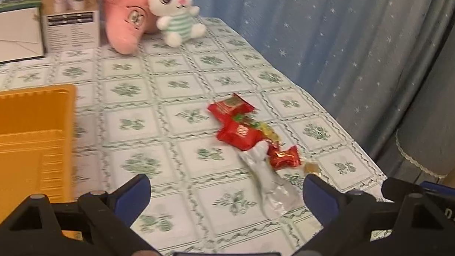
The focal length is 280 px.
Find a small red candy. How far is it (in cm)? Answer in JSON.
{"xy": [286, 157], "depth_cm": 40.2}
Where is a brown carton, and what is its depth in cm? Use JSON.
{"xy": [71, 10], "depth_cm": 51.6}
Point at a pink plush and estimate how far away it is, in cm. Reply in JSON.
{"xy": [125, 21], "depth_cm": 57.9}
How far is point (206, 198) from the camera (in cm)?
34.2
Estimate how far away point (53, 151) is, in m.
0.345
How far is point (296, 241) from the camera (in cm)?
30.9
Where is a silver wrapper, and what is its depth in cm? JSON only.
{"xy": [266, 181], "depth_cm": 37.8}
